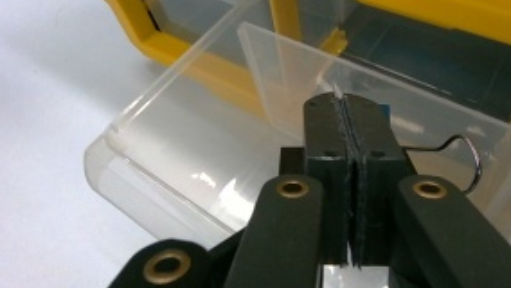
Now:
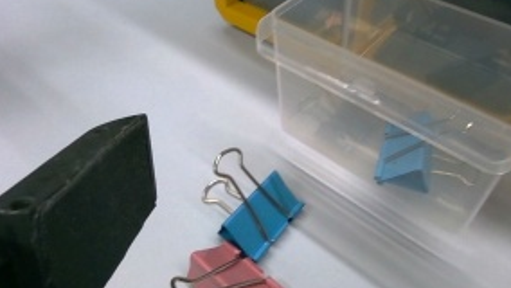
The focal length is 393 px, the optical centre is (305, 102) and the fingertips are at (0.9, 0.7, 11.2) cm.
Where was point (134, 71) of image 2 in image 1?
[41, 139]
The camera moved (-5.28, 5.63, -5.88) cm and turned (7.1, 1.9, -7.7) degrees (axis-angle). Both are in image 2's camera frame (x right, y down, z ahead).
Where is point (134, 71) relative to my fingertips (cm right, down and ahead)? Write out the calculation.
Match in image 1: (41, 139)
Lens distortion: small
Without the rotation = (41, 139) rotated by (-7.1, -1.9, 7.7) degrees = (12, 152)
Shift in x = 12 − 134 = -122 px
Pixels from centre = 12 − 305 = -293 px
Depth = (focal length × move right − pixels from centre × move ahead) ÷ shift = (393 × (-5.28) − (-293) × (-5.88)) ÷ (-122) = (-2075.04 − 1722.84) ÷ (-122) = -3797.88 ÷ (-122) = 31.1 cm
Right of the camera = (x − centre x) × depth ÷ focal length = (134 − 305) × 31.1 ÷ 393 = -13.5 cm
Down from the camera = (y − centre y) × depth ÷ focal length = (71 − 102) × 31.1 ÷ 393 = -2.5 cm
From the fingertips = (right, down, depth) − fingertips = (-13.5, -2.5, 31.1) − (0.9, 0.7, 11.2) = (-14.4, -3.2, 19.9) cm
Is that point where the fingertips would close? no
